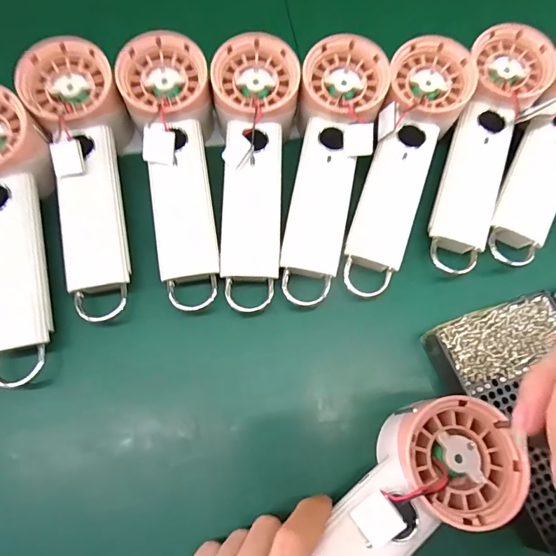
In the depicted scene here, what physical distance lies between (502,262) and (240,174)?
199 millimetres

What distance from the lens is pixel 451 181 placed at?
0.314 m

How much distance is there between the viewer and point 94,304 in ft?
0.955

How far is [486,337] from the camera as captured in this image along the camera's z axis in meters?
0.271

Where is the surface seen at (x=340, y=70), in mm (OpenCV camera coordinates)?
(47, -155, 313)

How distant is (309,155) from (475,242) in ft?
0.441

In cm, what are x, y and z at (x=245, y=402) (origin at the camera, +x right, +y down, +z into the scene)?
(-2.3, 8.9, 29.9)

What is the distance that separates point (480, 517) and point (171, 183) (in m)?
0.268

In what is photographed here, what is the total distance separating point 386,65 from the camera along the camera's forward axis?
30.3cm

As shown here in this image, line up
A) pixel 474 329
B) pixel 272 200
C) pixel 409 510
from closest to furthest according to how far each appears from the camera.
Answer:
pixel 409 510
pixel 474 329
pixel 272 200

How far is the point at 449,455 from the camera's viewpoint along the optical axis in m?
0.222

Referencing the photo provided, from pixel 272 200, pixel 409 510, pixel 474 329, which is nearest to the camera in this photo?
pixel 409 510

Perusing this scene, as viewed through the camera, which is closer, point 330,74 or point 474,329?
point 474,329

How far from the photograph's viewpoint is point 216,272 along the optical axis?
287 mm

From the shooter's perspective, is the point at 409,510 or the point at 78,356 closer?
the point at 409,510

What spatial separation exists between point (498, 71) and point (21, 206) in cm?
36.1

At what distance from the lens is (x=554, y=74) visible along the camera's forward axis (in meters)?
0.310

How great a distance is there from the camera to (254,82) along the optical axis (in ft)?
1.005

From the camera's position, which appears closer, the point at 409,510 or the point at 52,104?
the point at 409,510

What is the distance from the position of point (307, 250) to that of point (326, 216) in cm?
2.9

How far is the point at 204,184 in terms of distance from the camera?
0.301 metres

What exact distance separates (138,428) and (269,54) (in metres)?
0.277

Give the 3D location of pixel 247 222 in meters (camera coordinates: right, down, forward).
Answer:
(-0.022, -0.040, 0.299)
